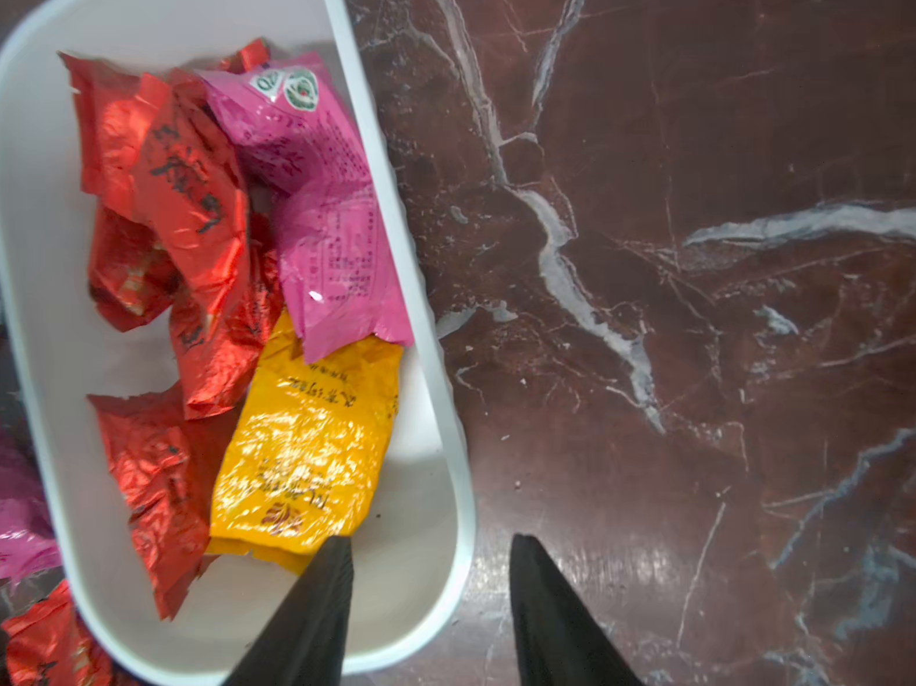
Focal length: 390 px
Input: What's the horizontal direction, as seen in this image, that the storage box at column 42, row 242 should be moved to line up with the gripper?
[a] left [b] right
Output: b
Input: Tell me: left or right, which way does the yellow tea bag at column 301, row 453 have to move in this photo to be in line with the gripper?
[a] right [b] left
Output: a
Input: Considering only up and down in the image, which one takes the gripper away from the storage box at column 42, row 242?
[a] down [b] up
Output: a
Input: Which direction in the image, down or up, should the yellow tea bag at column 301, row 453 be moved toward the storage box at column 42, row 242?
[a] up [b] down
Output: a
